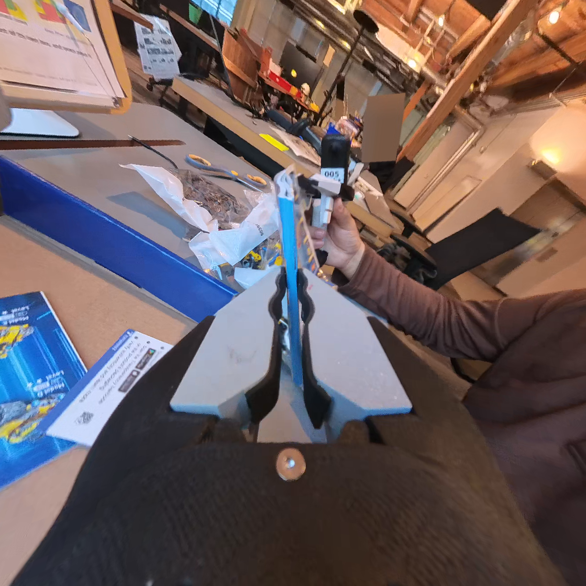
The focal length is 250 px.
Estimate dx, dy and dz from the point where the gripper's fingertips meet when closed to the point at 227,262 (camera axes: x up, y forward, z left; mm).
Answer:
(23, 156, 81)

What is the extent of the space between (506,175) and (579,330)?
6.362 metres

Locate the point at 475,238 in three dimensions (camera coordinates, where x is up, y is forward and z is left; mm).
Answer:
(259, 1177, -875)

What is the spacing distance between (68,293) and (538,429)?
20.65 inches

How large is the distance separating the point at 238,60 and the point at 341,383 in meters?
3.898

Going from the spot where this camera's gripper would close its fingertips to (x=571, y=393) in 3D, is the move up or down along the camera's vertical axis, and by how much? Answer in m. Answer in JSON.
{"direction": "down", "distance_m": 0.138}

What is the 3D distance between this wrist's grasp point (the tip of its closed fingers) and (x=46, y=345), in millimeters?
183

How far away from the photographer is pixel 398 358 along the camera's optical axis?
7.8 centimetres

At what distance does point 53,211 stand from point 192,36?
3532 millimetres

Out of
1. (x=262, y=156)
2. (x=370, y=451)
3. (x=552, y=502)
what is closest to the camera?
(x=370, y=451)

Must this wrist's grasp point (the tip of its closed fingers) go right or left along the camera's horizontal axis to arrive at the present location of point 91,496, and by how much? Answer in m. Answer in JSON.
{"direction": "left", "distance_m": 0.040}

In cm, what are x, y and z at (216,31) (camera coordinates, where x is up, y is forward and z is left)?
(78.3, 73.8, 23.0)

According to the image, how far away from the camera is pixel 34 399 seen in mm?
152

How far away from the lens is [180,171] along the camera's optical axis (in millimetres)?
389

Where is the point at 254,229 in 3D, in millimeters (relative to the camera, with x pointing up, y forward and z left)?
(81, 315, 50)

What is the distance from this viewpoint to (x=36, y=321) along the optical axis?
0.181 meters

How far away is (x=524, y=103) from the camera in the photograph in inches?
194.64

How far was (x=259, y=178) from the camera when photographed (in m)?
0.657

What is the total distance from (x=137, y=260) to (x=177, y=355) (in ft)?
0.632

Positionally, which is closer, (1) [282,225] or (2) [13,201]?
(1) [282,225]

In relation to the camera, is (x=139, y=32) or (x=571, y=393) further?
(x=139, y=32)

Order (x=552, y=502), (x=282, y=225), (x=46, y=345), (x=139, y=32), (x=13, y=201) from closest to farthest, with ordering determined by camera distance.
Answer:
(x=282, y=225)
(x=46, y=345)
(x=13, y=201)
(x=552, y=502)
(x=139, y=32)

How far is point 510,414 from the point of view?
342 millimetres

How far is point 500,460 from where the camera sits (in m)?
0.308

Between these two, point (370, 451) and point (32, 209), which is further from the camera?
point (32, 209)

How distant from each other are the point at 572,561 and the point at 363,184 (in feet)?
3.720

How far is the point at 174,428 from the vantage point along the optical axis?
60 mm
